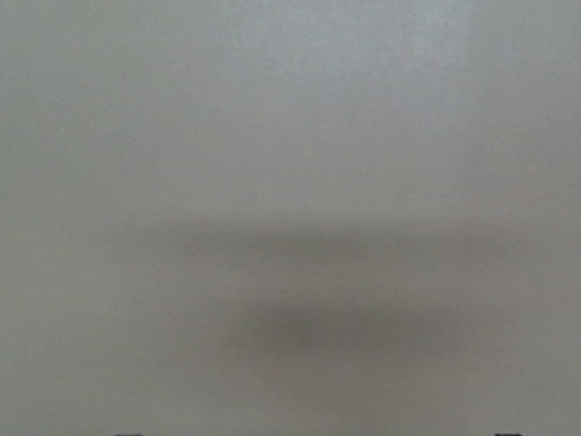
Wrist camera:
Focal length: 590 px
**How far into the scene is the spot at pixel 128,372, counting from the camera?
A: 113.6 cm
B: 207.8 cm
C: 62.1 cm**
C

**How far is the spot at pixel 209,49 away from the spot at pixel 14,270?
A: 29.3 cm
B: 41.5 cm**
A

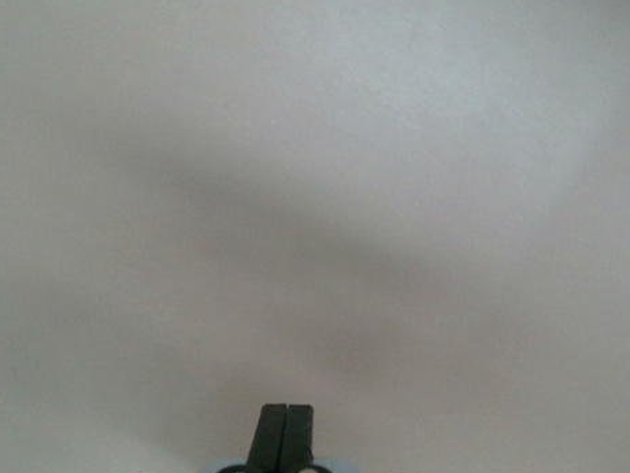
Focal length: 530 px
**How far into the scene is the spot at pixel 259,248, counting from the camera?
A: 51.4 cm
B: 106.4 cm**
A

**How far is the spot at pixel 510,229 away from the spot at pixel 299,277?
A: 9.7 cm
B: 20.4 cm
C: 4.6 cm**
B

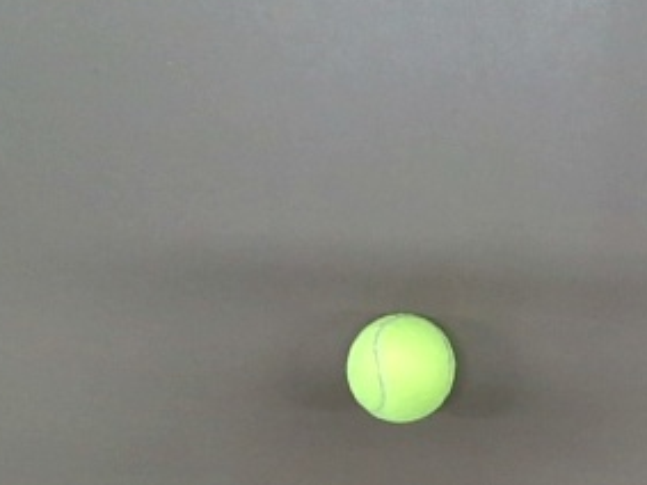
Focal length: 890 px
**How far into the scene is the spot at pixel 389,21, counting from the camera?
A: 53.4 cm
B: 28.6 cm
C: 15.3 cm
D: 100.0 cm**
A

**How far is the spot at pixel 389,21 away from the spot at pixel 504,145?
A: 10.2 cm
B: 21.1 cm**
A

